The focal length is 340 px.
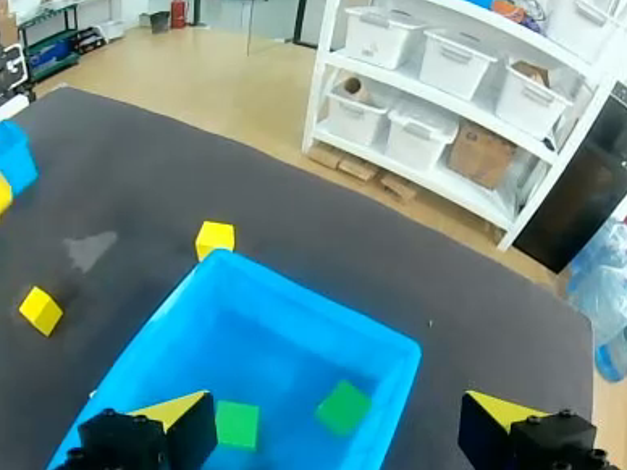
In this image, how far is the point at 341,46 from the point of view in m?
2.72

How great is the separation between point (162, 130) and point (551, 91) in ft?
4.03

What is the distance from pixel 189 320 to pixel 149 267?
10.8cm

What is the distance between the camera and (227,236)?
32.2 cm

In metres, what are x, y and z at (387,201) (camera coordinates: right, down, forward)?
(0.335, -0.160, 1.550)

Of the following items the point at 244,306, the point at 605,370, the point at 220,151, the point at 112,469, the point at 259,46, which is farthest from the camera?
the point at 259,46

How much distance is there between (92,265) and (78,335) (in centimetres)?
8.2

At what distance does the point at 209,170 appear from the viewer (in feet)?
1.42

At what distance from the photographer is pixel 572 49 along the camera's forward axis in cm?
81.2

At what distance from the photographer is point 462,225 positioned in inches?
59.45

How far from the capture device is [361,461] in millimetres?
174

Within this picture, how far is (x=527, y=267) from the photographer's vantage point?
54.60 inches

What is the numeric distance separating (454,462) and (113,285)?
358mm

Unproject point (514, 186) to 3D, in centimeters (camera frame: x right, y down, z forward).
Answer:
(101.5, -27.8, 152.6)

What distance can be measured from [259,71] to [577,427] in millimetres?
2809

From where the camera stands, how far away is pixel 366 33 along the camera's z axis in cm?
123.1

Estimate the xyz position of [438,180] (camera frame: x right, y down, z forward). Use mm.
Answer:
(560, -261, 1470)

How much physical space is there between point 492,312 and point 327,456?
0.23 metres

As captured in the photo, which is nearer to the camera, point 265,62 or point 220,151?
point 220,151

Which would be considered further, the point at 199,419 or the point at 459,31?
the point at 459,31

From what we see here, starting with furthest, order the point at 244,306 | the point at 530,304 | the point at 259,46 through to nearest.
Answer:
the point at 259,46, the point at 530,304, the point at 244,306

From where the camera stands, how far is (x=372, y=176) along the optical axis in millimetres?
1640

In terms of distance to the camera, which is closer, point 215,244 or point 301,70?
point 215,244
